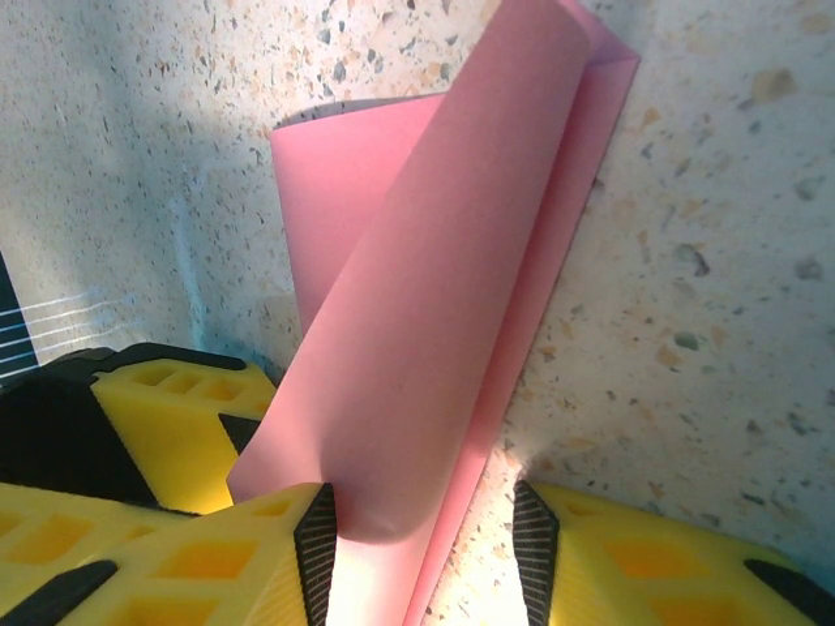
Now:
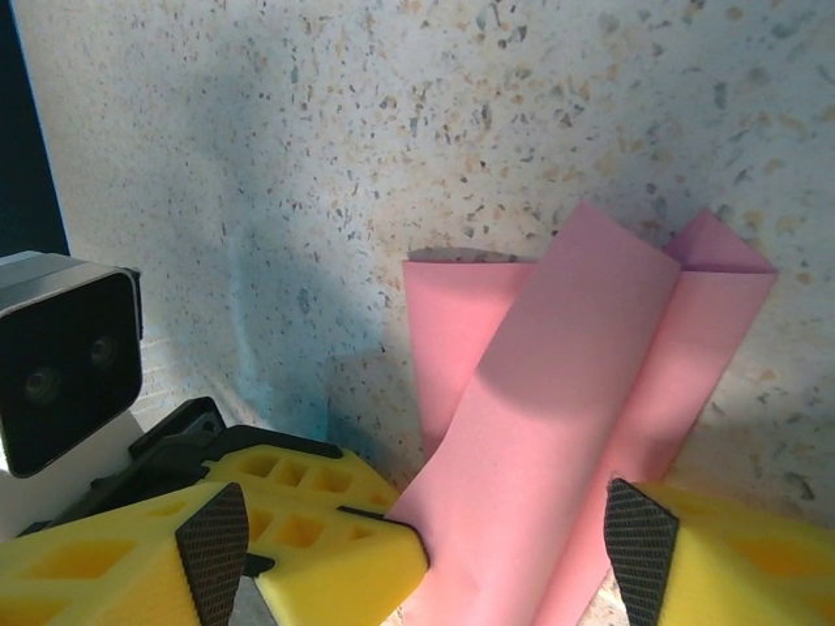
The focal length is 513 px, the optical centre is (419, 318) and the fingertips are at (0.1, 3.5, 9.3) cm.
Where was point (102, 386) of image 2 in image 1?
out of view
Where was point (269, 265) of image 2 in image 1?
[150, 153]
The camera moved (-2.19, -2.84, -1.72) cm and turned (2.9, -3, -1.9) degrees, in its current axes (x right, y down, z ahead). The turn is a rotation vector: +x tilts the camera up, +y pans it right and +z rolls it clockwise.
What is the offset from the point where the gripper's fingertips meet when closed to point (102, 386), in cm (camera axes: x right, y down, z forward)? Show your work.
In image 1: out of view, so can't triangulate
Estimated depth ≈ 13.7 cm
Right of the camera ≈ -8.6 cm
Down from the camera ≈ 1.9 cm
Offset = (right, down, depth) - fingertips = (-8.6, 1.9, 13.7) - (0.1, 3.5, 9.3) = (-8.7, -1.6, 4.4) cm
Between the fingers? no
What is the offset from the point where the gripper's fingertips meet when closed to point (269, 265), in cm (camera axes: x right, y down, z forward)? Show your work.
In image 1: (150, 153)
Lens distortion: small
Corrected for the turn = (150, 153) rotated by (-2.9, 3, 1.9) degrees = (192, 177)
Disparity in y = 177 - 265 = -88 px
Pixels from centre = 177 - 318 = -141 px
Depth = (focal length * move down - pixels from centre * move ahead) / disparity = (513 * (-2.84) - (-141) * (-1.72)) / (-88) = (-1456.92 - 242.52) / (-88) = -1699.44 / (-88) = 19.3 cm
Right of the camera = (x - centre x) * depth / focal length = (269 - 419) * 19.3 / 513 = -5.6 cm
Down from the camera = (y - centre y) * depth / focal length = (265 - 318) * 19.3 / 513 = -2.0 cm
Offset = (right, down, depth) - fingertips = (-5.6, -2.0, 19.3) - (0.1, 3.5, 9.3) = (-5.7, -5.5, 10.0) cm
Between the fingers? no
